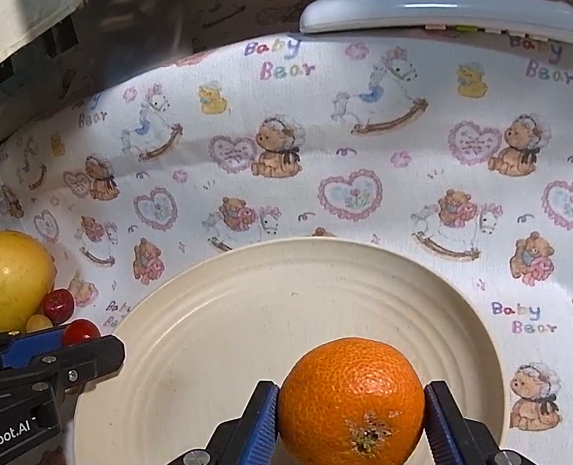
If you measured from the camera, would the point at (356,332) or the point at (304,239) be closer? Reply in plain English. Of the point at (356,332) and the point at (304,239), nearest the camera position is the point at (356,332).
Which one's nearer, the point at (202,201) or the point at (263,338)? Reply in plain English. Of the point at (263,338) and the point at (202,201), the one nearer the lens is the point at (263,338).
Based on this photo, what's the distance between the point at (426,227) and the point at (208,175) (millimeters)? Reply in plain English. The vector from the point at (426,227) to the point at (208,175) has a length of 133 mm.
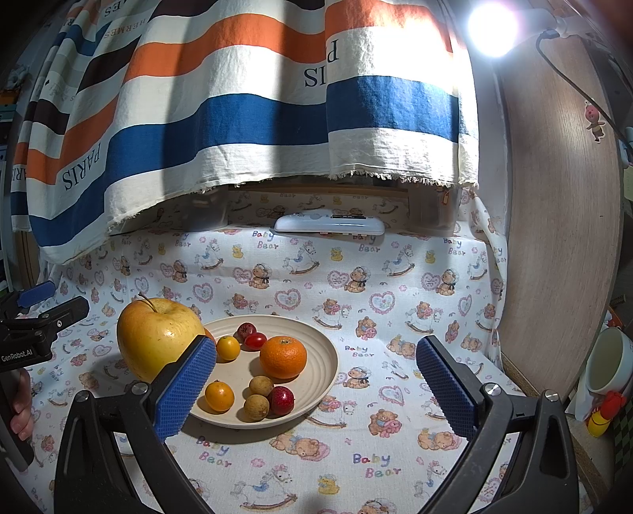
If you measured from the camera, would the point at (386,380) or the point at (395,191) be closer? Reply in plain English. Of the point at (386,380) and the point at (395,191), nearest the camera position is the point at (386,380).
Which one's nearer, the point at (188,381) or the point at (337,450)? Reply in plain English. Of the point at (337,450) and the point at (188,381), the one nearer the lens is the point at (188,381).
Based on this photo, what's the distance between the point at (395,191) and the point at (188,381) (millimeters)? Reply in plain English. The vector from the point at (395,191) to the point at (188,381) has a length of 433 mm.
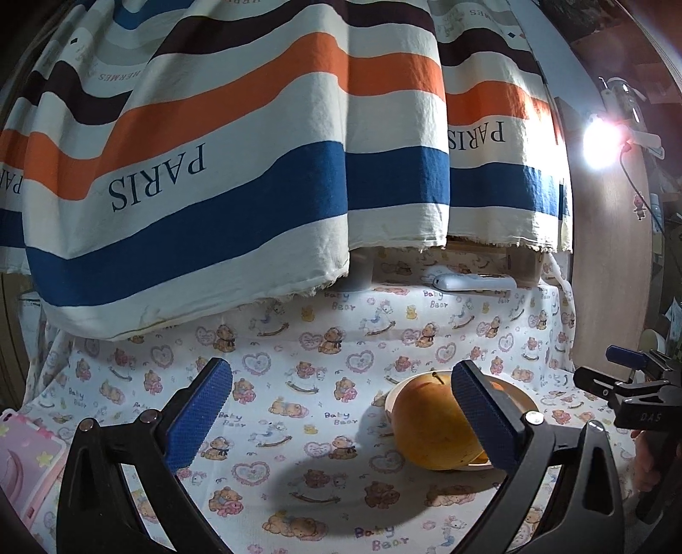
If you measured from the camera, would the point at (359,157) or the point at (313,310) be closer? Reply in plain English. Of the point at (359,157) and the point at (313,310), nearest the camera position is the point at (359,157).
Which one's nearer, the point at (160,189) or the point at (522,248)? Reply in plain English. Of the point at (522,248) and the point at (160,189), the one nearer the lens is the point at (160,189).
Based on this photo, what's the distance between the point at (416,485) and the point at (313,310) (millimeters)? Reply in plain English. The vector from the point at (416,485) to the point at (313,310) has a length of 221 mm.
